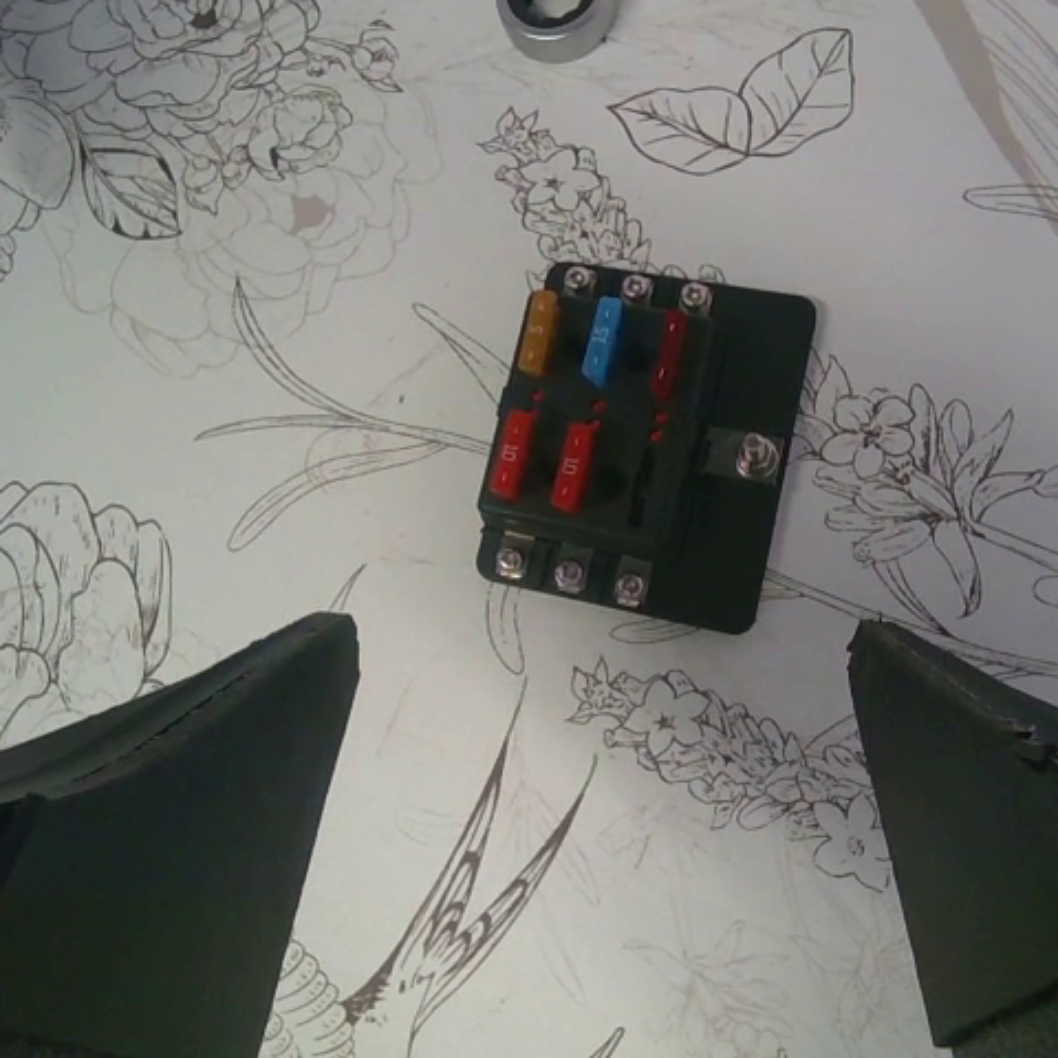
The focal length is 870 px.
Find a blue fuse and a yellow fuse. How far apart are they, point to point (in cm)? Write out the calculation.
Blue fuse: pixel (600, 353), depth ≈ 19.5 cm
Yellow fuse: pixel (536, 342), depth ≈ 19.9 cm
Gap in the image plane ≈ 1.5 cm
Depth gap = 19.9 - 19.5 = 0.4 cm
Distance = sqrt(gap in the image plane^2 + depth gap^2) = sqrt(1.5^2 + 0.4^2) = 1.6 cm
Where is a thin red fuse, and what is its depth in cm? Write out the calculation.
Location: (571, 479)
Opposite edges: (565, 509), (585, 423)
Apparent size = sqrt((585 - 565)^2 + (509 - 423)^2) = 88 px
Real size ≈ 2.0 cm
Depth = focal length * real size / apparent size = 870 * 2.0 / 88 = 19.8 cm
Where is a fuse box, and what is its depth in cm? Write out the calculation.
Location: (649, 402)
Opposite edges: (608, 604), (674, 277)
Apparent size = sqrt((674 - 608)^2 + (604 - 277)^2) = 334 px
Real size ≈ 8.4 cm
Depth = focal length * real size / apparent size = 870 * 8.4 / 334 = 21.9 cm
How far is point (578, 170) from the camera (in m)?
0.235
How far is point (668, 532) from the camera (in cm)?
19.7
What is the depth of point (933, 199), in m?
0.218
